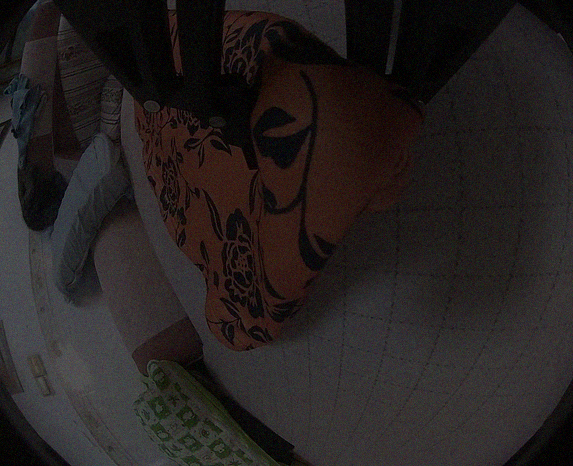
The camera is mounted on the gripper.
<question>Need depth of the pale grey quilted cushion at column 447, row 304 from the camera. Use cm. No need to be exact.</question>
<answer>9 cm</answer>
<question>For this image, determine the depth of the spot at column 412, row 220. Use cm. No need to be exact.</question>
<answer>9 cm</answer>
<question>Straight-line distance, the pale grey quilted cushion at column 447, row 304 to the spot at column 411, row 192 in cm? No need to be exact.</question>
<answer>6 cm</answer>
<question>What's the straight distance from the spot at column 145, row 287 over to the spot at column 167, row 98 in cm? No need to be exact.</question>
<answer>58 cm</answer>
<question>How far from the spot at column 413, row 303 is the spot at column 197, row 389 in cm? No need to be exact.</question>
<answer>53 cm</answer>
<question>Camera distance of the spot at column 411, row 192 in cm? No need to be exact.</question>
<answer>9 cm</answer>
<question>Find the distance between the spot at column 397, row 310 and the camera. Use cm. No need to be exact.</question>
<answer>11 cm</answer>
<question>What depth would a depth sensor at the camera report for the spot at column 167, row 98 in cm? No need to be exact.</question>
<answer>7 cm</answer>
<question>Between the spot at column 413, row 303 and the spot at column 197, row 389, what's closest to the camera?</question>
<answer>the spot at column 413, row 303</answer>
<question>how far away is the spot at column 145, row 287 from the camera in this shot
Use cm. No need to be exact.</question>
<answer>49 cm</answer>
